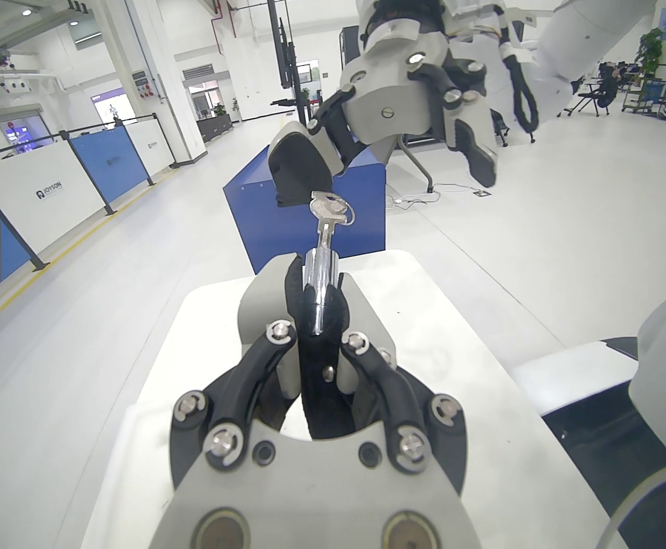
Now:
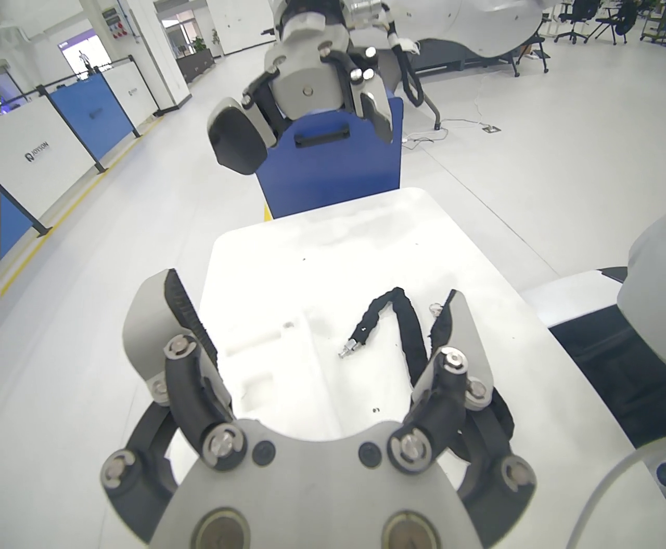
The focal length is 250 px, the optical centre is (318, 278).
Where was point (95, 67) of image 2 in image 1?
[120, 120]
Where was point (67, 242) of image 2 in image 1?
[60, 279]
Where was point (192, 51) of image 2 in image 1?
[214, 115]
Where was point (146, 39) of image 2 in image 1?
[170, 101]
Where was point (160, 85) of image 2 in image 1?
[179, 141]
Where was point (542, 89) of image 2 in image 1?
[531, 157]
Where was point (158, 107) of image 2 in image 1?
[174, 160]
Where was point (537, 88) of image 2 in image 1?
[526, 156]
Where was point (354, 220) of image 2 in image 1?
hidden
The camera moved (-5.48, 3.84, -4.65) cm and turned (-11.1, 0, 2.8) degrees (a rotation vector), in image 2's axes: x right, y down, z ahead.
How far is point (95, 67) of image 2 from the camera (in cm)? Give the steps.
Same point in image 1: (120, 120)
Lens distortion: too large to triangulate
Depth by eye ≈ 343.0 cm
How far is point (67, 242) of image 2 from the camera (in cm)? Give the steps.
Same point in image 1: (60, 279)
Lens distortion: too large to triangulate
Depth by eye ≈ 218.8 cm
